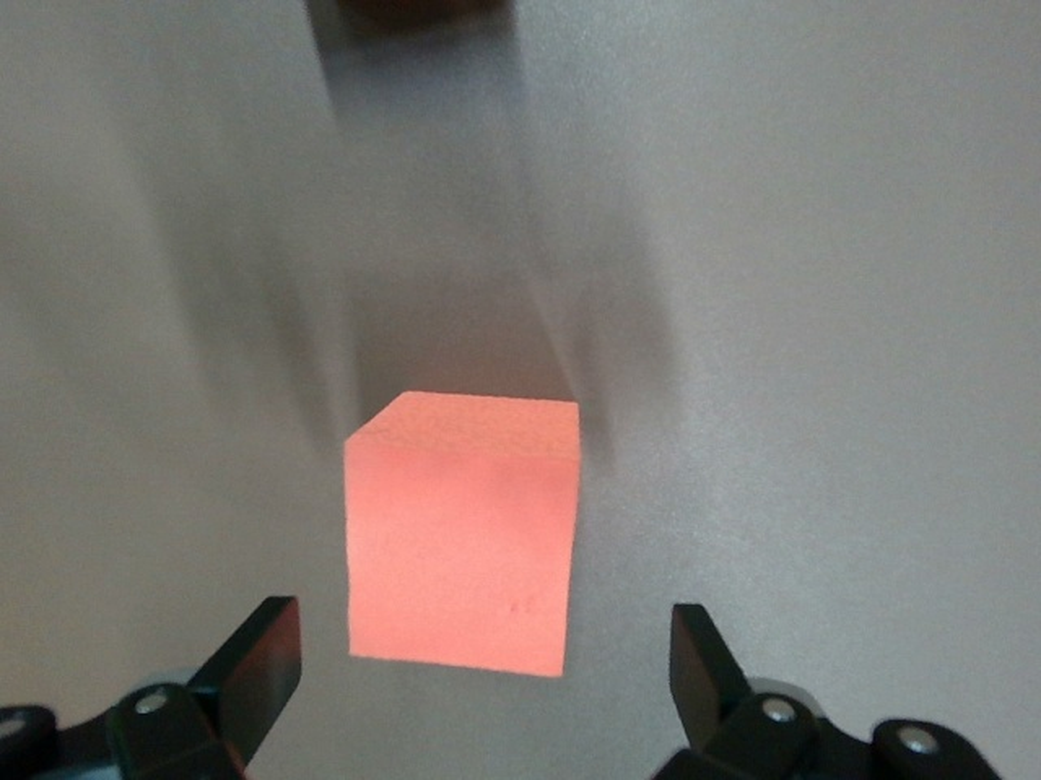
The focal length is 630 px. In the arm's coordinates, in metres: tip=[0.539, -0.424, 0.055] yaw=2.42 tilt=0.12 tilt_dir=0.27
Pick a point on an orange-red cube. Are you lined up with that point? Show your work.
Orange-red cube: at (464, 535)
Going straight down, the gripper lands at: (487, 628)
Offset right in the picture ≈ -0.005 m
Offset up in the picture ≈ 0.026 m
Picture right, in the arm's axes = (cos(yaw), sin(yaw)) = (cos(2.42), sin(2.42)) = (-0.751, 0.661)
Picture up, in the arm's axes = (-sin(yaw), cos(yaw)) = (-0.661, -0.751)
Move = offset right · picture right + offset up · picture up = -0.005 · (-0.751, 0.661) + 0.026 · (-0.661, -0.751) = (-0.013, -0.023) m
Goal = tip + move = (0.539, -0.424) + (-0.013, -0.023) = (0.526, -0.447) m
Distance to move = √((-0.013)² + (-0.023)²) = 0.026 m
Lined up (within 0.02 m)? 0.026 ≥ 0.02, so no
